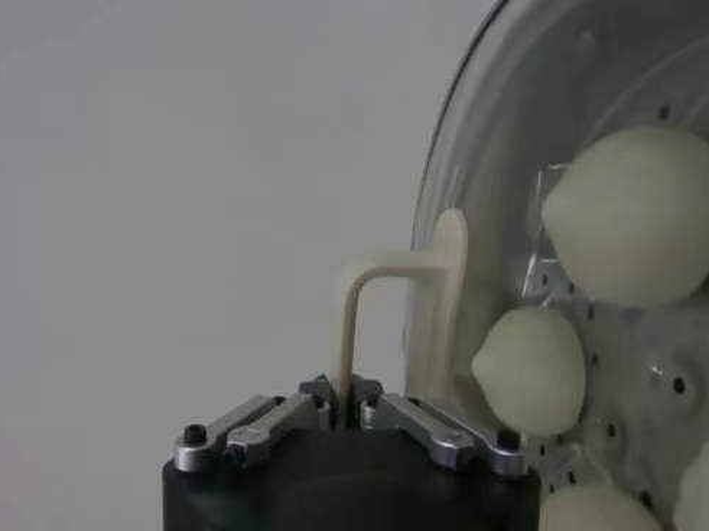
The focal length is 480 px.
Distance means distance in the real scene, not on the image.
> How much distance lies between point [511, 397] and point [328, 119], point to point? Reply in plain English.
The straight-line distance between point [511, 397] and point [328, 119] is 11.9 inches.
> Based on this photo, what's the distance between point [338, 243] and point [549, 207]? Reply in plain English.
Measured point to point, point [338, 243] and point [549, 207] are 10.8 inches apart.
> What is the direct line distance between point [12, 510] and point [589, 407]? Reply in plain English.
A string stretched from point [12, 510] to point [589, 407] would measure 23.1 inches.
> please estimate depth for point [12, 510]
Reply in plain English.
Point [12, 510] is at a depth of 19.4 inches.
